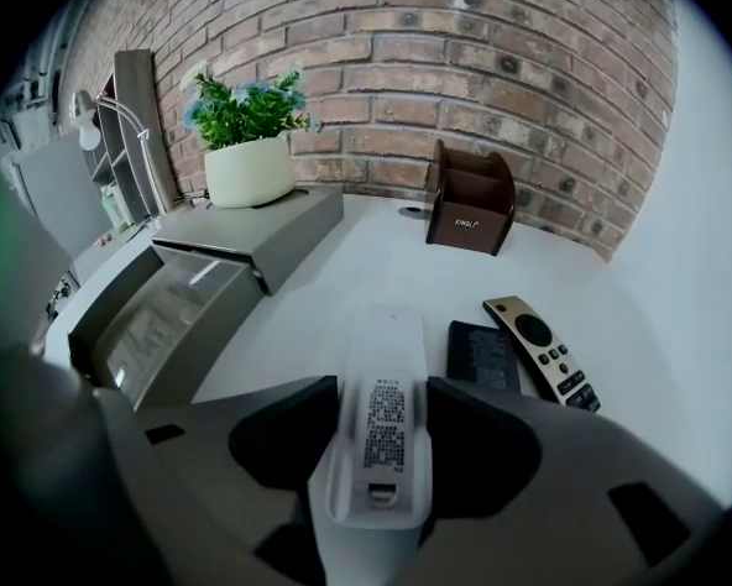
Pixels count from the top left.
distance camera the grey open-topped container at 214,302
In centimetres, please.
about 11.7 centimetres

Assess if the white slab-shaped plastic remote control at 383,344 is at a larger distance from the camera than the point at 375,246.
no

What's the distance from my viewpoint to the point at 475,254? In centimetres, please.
about 22.1 centimetres

